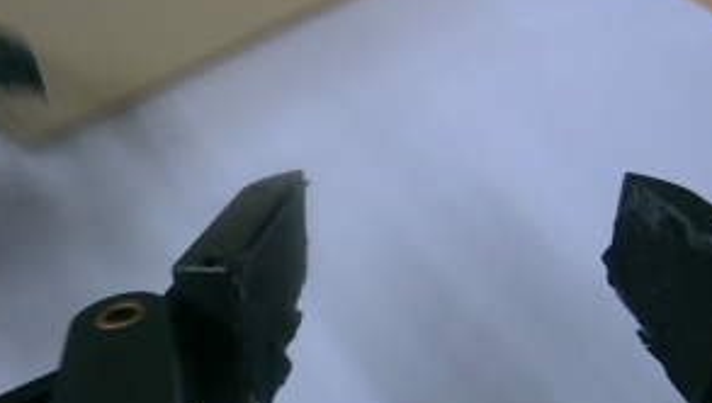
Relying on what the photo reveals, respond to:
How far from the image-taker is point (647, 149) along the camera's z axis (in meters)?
0.27

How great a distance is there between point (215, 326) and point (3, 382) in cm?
22.4

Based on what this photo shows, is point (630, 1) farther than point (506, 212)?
Yes

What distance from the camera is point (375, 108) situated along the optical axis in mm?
306

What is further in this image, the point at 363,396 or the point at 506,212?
the point at 506,212

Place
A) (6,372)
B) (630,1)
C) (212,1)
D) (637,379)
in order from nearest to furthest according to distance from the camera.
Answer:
(637,379) < (6,372) < (212,1) < (630,1)

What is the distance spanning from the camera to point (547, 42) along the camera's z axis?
32.2cm

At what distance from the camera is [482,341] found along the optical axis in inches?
9.02

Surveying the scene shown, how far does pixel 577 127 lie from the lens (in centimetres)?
28.4

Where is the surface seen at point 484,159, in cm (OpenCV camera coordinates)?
(7.0, -2.3, 27.9)

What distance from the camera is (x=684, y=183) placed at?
10.17 inches

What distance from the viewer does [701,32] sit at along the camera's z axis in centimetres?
31.3

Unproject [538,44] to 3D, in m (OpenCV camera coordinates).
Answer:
(0.115, -0.099, 0.321)

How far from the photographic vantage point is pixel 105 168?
0.30 metres

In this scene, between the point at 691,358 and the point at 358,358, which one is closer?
the point at 691,358

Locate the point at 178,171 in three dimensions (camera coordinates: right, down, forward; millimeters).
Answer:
(-95, -17, 296)

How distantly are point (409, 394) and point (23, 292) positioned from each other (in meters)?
0.19

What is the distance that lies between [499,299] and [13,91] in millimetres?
212

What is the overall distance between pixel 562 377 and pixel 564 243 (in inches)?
2.51

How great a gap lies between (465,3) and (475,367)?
241mm

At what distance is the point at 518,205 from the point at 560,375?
85 mm

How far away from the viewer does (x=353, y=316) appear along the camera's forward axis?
0.793 ft

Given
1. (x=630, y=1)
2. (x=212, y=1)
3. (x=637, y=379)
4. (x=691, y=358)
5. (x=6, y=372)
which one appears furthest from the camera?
(x=630, y=1)
